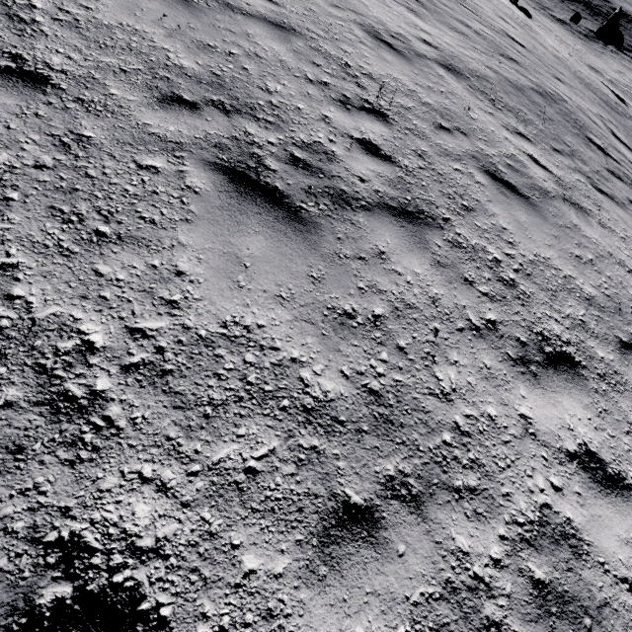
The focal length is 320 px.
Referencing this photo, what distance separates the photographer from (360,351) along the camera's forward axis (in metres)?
2.52

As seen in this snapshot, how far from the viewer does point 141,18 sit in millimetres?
3922

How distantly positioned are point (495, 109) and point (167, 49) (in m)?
6.69

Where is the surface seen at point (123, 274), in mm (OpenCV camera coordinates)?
(-1346, -294, 2215)

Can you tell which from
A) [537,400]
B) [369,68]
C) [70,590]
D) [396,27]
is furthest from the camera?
[396,27]

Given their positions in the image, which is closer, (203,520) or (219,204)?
(203,520)

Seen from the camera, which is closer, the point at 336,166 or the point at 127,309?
the point at 127,309

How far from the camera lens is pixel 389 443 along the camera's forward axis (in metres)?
2.20

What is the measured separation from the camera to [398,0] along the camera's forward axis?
909 centimetres

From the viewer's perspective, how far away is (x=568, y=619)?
6.43 feet

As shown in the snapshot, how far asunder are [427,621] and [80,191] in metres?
3.66

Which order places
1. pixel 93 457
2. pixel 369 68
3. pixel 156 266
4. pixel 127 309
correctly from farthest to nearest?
pixel 369 68 → pixel 156 266 → pixel 127 309 → pixel 93 457

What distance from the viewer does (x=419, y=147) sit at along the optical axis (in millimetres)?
4617

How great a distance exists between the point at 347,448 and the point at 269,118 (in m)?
3.68

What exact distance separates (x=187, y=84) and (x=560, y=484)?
5.24m

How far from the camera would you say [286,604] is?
62.9 inches

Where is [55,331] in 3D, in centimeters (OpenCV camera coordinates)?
(-157, 9, 190)

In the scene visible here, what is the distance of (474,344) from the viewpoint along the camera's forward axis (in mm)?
2949

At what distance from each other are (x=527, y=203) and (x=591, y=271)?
133 cm

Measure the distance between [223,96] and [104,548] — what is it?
423 cm

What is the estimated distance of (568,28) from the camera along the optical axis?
5300 cm

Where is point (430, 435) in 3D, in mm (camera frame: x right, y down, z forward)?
(837, 881, 2320)
